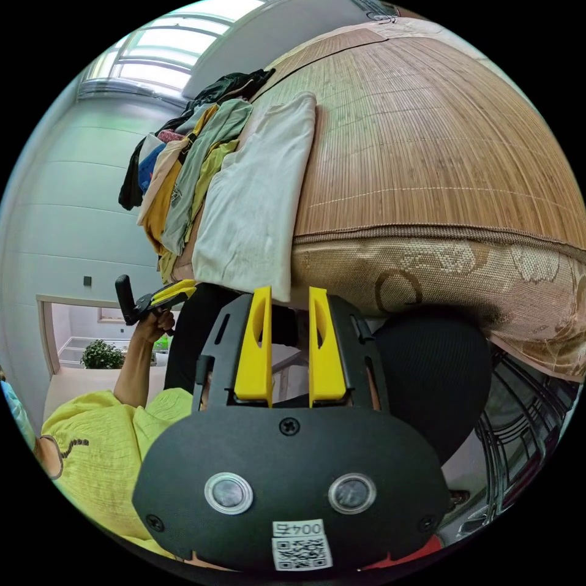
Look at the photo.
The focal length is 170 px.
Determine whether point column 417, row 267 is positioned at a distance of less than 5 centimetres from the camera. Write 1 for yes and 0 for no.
0
